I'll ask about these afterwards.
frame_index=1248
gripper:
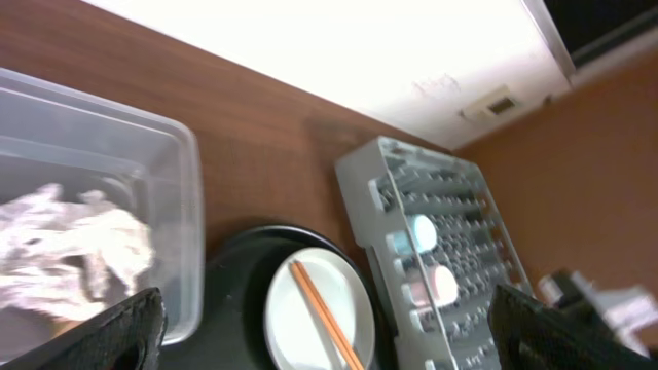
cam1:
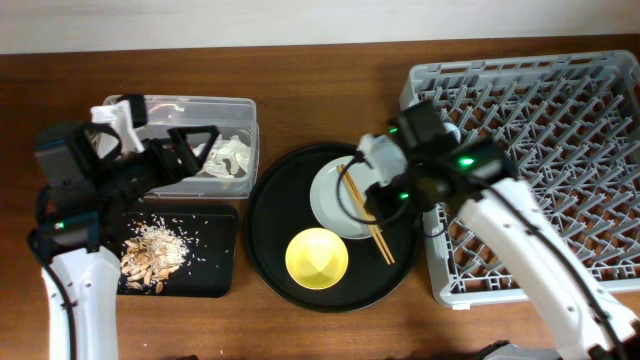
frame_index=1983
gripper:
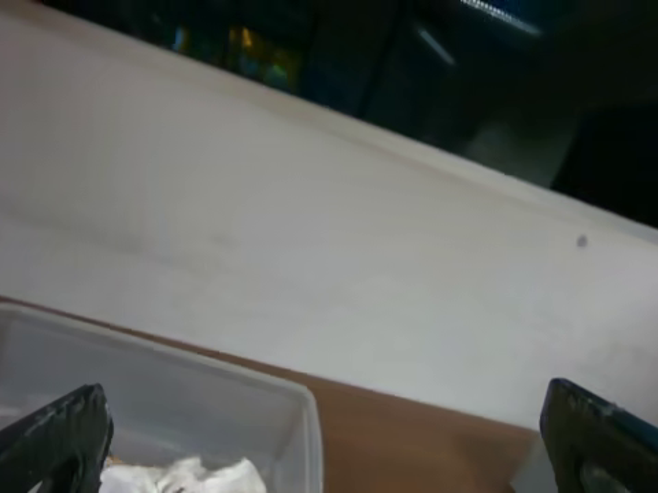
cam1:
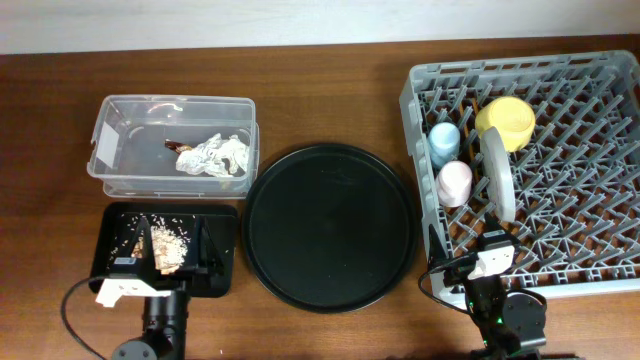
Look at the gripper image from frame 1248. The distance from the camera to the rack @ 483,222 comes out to 0.838 m.
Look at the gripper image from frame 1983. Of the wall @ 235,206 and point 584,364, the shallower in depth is the wall @ 235,206.
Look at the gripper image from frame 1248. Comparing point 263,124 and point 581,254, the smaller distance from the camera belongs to point 263,124.
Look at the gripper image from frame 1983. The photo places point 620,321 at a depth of 0.745 m.
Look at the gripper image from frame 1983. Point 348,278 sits 0.663 m from the camera.
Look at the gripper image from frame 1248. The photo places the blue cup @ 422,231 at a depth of 0.540 m.
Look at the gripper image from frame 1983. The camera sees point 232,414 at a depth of 0.453 m.
